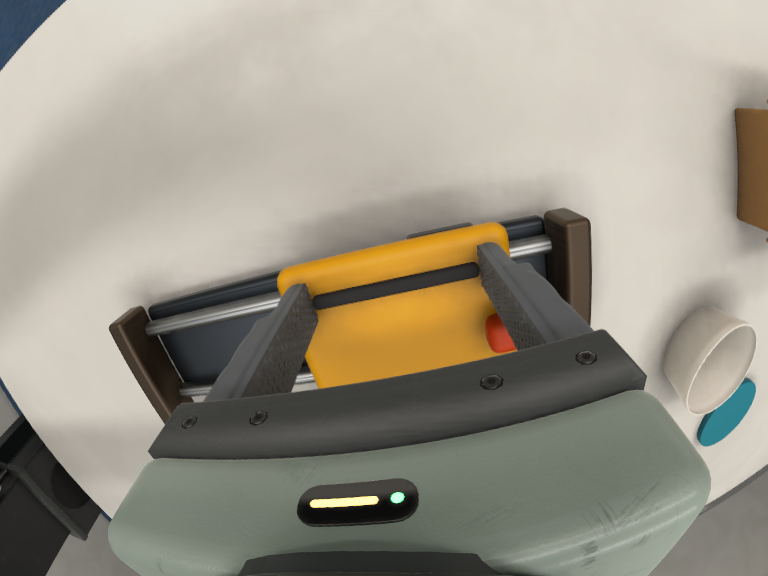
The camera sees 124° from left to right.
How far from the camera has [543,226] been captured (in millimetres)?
205

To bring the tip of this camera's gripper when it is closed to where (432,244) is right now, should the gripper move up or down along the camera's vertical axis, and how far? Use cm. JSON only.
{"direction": "up", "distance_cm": 2.0}

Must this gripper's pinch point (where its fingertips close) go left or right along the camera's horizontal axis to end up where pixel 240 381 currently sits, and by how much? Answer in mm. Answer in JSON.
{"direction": "left", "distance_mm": 53}

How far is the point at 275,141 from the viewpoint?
0.662ft

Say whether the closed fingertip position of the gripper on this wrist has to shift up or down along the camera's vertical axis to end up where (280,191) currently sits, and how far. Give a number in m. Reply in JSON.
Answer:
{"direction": "up", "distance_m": 0.060}

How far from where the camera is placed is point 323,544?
0.133 feet

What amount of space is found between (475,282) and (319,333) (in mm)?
91

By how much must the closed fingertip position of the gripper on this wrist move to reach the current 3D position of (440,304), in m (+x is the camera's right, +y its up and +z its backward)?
(0.025, -0.011, -0.004)

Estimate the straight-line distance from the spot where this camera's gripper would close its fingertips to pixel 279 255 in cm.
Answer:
9.1

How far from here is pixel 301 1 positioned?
0.165 m

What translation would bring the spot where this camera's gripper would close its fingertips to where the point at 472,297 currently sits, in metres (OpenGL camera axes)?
(0.042, -0.007, -0.002)

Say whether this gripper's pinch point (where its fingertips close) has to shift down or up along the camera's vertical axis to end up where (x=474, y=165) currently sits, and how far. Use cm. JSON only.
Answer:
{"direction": "up", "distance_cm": 7.3}

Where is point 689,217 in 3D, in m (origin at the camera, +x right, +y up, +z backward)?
(0.245, 0.057, -0.207)

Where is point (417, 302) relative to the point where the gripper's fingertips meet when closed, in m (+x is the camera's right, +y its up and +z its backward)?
(0.013, -0.010, -0.004)

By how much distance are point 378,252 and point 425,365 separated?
0.073m

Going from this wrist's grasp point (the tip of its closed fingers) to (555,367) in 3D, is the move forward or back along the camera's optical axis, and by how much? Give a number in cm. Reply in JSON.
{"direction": "back", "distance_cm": 12.1}

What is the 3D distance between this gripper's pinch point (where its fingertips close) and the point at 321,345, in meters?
0.057

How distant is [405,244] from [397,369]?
7.5 cm

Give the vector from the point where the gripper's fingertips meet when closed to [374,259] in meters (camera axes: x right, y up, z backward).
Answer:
(-0.010, 0.013, 0.004)

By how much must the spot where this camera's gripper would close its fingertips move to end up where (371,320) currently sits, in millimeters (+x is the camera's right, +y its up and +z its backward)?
(-12, -20, -9)
